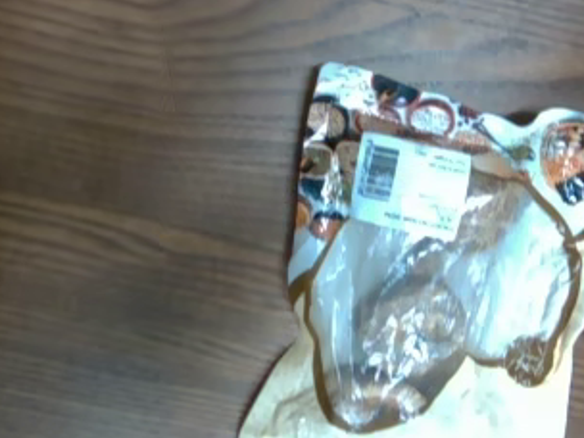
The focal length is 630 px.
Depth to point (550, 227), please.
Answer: approx. 11.6 in
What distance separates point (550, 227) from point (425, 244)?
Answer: approx. 2.5 in
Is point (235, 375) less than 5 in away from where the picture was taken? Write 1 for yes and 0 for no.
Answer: 0
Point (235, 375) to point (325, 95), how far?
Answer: approx. 5.7 in
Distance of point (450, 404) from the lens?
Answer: approx. 11.8 in
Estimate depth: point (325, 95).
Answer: approx. 11.4 in
